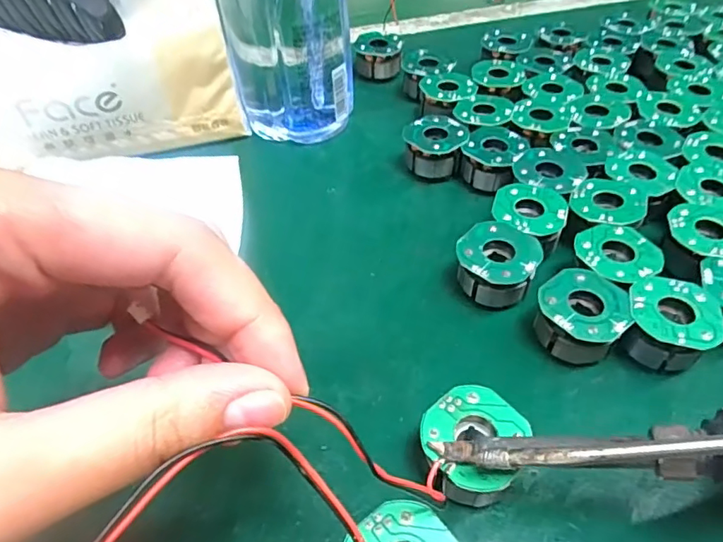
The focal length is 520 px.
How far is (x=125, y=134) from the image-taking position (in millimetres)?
272

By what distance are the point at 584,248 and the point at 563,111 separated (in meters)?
0.101

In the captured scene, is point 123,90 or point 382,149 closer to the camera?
point 123,90

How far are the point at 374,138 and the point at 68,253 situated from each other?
0.225 m

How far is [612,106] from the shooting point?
0.887 ft

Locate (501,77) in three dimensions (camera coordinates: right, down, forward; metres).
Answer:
(0.080, -0.110, 0.296)

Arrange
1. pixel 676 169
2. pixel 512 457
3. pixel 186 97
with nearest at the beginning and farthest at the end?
pixel 512 457, pixel 676 169, pixel 186 97

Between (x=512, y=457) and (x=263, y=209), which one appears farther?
(x=263, y=209)

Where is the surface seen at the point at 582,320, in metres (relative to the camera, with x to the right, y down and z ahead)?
(0.076, 0.017, 0.179)

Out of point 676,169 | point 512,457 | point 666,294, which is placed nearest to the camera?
point 512,457

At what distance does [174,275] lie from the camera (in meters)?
0.097

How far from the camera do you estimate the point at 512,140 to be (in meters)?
0.254

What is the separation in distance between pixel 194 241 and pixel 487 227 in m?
0.141

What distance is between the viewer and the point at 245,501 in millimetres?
158

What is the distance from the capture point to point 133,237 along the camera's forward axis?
91 millimetres

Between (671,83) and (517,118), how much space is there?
0.097 m

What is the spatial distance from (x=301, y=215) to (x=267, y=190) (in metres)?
0.025

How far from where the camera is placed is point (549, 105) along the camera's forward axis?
0.273 metres

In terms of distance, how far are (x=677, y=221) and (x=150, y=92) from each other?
248mm

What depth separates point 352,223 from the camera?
246mm

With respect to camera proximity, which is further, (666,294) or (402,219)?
(402,219)

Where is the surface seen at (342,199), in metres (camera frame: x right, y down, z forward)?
(-0.009, -0.036, 0.258)

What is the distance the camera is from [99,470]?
84mm
